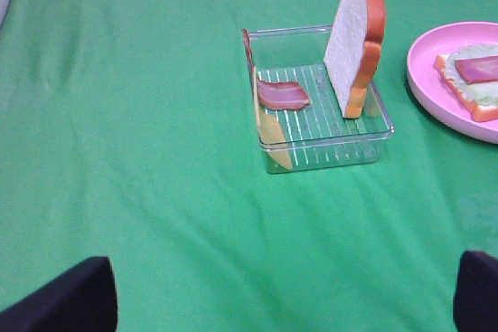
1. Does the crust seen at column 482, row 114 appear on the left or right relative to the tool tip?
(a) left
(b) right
b
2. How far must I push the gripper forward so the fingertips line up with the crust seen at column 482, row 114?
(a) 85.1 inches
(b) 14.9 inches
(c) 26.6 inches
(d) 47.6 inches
b
